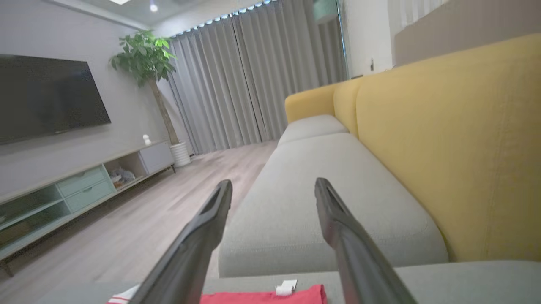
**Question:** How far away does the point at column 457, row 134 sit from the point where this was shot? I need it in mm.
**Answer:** approximately 398 mm

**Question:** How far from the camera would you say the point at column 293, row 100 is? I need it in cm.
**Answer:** approximately 260.8 cm

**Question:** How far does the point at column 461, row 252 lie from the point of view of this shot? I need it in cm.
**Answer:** approximately 42.8 cm

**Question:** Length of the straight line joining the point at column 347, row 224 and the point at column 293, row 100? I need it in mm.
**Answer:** approximately 2688 mm

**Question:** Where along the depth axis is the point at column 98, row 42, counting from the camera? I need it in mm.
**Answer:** approximately 2449 mm

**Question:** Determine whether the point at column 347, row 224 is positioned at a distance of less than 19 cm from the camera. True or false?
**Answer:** true

